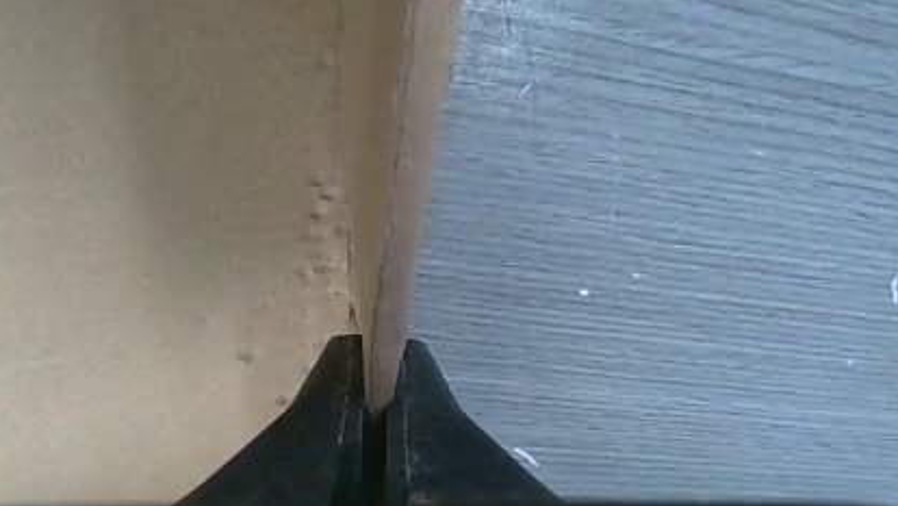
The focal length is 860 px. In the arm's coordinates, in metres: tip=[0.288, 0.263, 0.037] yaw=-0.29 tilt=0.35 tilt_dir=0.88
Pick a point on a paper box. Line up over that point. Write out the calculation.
Paper box: pixel (81, 1)
Spot straight below the gripper: (360, 291)
Offset right in the image ≈ -0.042 m
Offset up in the image ≈ 0.057 m
Image right, in the arm's axes = (cos(yaw), sin(yaw)) = (cos(-0.29), sin(-0.29)) = (0.958, -0.286)
Image up, in the arm's axes = (-sin(yaw), cos(yaw)) = (0.286, 0.958)
Move = offset right · image right + offset up · image up = -0.042 · (0.958, -0.286) + 0.057 · (0.286, 0.958) = (-0.024, 0.067) m
Goal = tip + move = (0.288, 0.263) + (-0.024, 0.067) = (0.264, 0.330) m
Distance to move = √((-0.024)² + 0.067²) = 0.071 m
Lined up already (within 0.02 m)? 0.071 ≥ 0.02, so no
